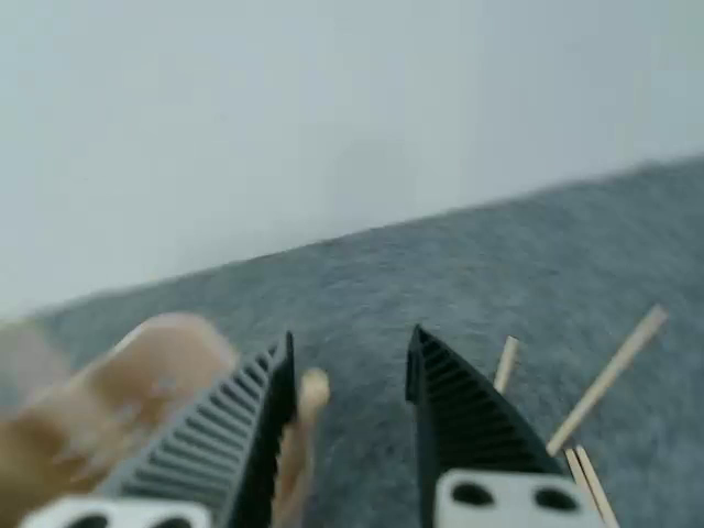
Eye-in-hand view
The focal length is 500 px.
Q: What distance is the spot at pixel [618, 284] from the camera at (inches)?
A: 12.6
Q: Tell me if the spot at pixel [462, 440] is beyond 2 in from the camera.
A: Yep.
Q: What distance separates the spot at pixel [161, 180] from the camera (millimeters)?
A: 361
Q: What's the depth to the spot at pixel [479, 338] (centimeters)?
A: 30.2
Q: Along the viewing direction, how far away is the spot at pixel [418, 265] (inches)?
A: 13.6
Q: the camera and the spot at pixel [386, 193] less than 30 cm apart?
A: Nope.
